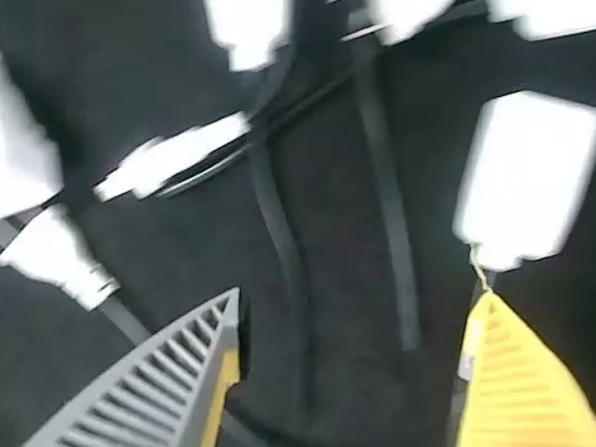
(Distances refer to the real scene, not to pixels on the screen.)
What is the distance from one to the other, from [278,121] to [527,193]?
3.50 inches

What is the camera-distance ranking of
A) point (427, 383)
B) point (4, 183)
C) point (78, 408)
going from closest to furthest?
point (78, 408)
point (4, 183)
point (427, 383)

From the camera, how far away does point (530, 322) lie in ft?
0.695

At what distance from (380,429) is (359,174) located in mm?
96

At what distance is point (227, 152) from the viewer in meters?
0.212

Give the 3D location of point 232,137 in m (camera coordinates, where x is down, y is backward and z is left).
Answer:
(-0.031, -0.206, 0.024)

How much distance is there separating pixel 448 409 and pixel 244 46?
0.151 metres

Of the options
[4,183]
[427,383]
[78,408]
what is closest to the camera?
[78,408]

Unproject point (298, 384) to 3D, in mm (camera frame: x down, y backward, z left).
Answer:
(61, -219, 0)

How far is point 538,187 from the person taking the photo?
0.634 feet

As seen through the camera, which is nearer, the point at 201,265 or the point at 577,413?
the point at 577,413

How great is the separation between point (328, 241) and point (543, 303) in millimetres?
80

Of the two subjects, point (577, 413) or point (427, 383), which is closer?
point (577, 413)

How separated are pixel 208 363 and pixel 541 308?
149 mm

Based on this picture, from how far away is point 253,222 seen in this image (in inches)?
8.45

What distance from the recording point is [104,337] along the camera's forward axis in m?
0.223

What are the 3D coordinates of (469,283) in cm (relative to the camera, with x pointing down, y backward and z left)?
(2.2, -21.2, -6.2)

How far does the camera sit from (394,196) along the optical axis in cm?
21.0

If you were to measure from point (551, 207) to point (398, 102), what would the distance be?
0.204 feet

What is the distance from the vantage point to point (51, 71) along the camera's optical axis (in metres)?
0.214

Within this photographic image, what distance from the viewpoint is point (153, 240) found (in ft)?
0.715

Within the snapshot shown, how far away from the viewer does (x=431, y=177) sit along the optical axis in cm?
20.9

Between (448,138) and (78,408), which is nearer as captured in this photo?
(78,408)
